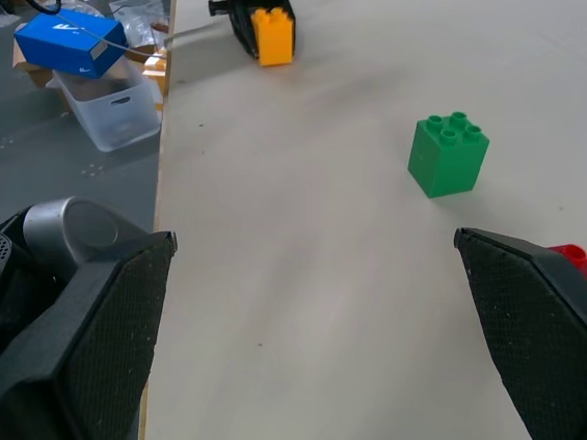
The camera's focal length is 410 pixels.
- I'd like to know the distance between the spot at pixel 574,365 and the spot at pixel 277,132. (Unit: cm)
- ~26 cm.
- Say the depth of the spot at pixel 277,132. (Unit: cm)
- ~30 cm.
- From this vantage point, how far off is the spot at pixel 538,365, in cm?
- ~7 cm.
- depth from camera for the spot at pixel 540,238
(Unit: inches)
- ~9 in.
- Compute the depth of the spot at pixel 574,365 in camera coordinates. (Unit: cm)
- ~6 cm.
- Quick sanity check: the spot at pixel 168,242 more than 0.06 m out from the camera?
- Yes.
